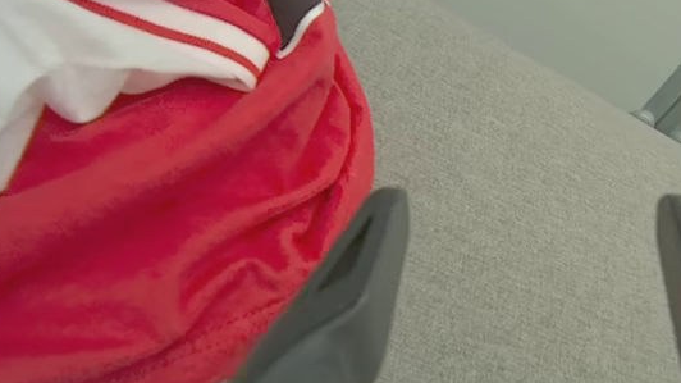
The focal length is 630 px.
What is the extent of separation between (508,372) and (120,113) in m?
0.15

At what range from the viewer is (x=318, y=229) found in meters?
0.21

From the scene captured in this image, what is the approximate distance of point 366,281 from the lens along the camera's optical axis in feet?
0.29

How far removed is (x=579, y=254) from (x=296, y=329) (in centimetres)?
22.1

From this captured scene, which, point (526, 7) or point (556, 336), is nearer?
point (556, 336)

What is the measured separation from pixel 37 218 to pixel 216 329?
0.05 meters

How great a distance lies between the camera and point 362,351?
0.283ft

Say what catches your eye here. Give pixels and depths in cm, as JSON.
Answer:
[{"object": "garment", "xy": [14, 122], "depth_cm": 16.2}]

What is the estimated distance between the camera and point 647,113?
698mm

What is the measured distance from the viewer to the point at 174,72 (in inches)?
7.46

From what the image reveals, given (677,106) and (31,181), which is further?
(677,106)

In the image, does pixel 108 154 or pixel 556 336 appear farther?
pixel 556 336

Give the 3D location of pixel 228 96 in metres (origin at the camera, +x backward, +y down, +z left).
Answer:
(-0.204, -0.029, 0.033)

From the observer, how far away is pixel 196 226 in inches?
7.36

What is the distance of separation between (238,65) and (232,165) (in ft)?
0.10

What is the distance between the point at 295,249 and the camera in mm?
209

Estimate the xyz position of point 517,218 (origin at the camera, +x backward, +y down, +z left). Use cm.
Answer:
(-27.4, 1.2, -7.8)

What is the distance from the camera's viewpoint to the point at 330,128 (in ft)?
0.77
